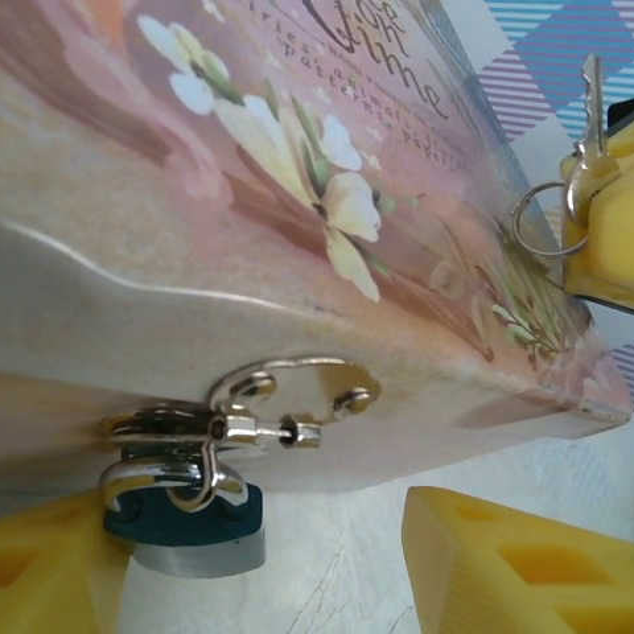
I'd like the distance from the camera to the padlock near (184, 530). I need it in centimeters. No need to be exact. -> 7
What distance is the silver hasp near (245, 422) from the robot's fingertips in centimeters? No need to be exact. -> 4
